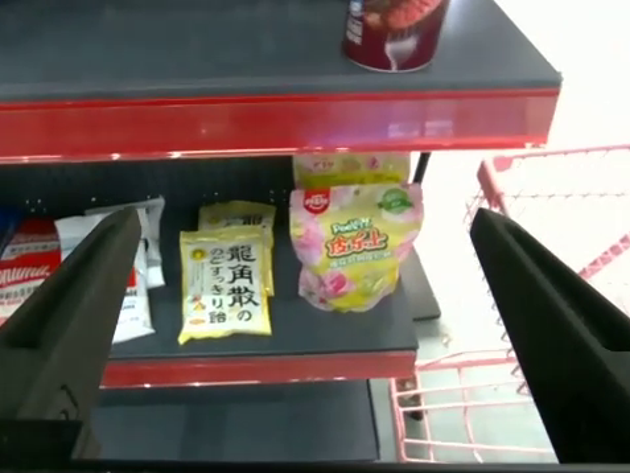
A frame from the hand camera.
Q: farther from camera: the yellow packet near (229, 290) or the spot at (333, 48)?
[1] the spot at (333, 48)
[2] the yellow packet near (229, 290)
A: [2] the yellow packet near (229, 290)
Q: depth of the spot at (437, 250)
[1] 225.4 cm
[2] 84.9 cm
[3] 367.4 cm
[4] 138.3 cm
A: [4] 138.3 cm
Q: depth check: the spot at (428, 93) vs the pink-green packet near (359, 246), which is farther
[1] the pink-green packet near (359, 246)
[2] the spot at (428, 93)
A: [1] the pink-green packet near (359, 246)
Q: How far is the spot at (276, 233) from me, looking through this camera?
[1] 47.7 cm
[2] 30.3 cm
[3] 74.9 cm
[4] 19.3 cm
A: [3] 74.9 cm
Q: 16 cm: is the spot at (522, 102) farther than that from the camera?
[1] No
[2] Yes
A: [2] Yes
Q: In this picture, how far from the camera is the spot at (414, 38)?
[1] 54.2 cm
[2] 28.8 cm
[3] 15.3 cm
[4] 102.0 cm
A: [2] 28.8 cm
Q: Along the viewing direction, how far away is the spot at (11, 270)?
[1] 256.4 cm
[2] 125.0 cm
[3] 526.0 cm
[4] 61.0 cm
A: [4] 61.0 cm
